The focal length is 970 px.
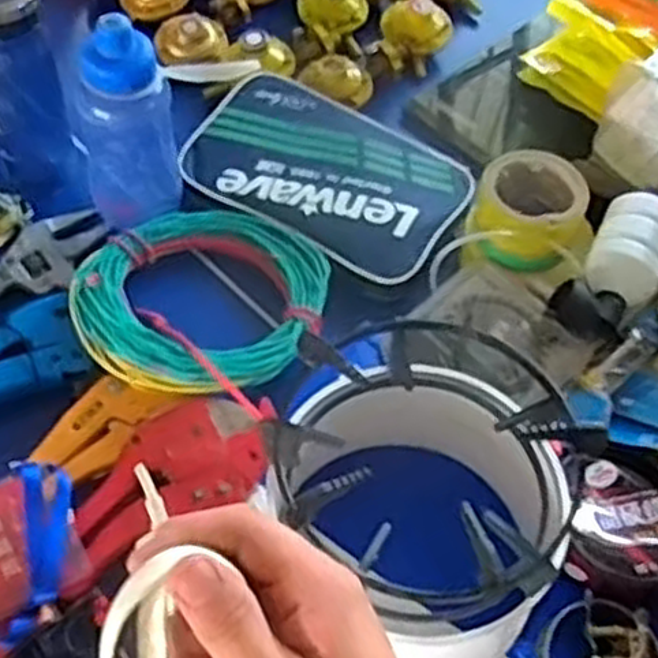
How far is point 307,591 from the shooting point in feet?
1.139

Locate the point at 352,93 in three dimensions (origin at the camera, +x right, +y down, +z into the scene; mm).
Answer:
(26, -260, 1056)

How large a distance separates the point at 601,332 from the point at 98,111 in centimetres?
49.0

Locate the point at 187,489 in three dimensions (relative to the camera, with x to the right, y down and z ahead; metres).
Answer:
(-0.113, 0.128, 0.785)

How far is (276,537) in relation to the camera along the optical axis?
35.5 cm

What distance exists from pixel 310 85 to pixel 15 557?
1.886 feet

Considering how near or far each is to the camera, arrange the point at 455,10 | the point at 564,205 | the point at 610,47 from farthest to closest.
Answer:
the point at 455,10 → the point at 610,47 → the point at 564,205

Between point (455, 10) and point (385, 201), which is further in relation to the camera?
point (455, 10)

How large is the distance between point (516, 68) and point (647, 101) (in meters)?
0.218

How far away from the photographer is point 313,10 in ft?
3.723

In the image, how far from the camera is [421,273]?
919 mm

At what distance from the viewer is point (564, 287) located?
2.826ft

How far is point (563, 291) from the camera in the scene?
861mm

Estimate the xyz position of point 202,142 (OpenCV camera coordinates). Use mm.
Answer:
(-132, -194, 1002)

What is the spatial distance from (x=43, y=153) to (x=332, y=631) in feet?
2.591

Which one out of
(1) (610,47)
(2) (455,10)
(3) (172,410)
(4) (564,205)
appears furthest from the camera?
(2) (455,10)

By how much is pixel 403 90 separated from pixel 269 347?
1.344ft

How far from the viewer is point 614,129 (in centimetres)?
96.1

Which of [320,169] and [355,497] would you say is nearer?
[355,497]

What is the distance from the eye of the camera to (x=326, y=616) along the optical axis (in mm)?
343

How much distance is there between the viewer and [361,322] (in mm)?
907

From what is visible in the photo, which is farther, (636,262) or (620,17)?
(620,17)

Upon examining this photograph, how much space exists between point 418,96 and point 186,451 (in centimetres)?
53.0
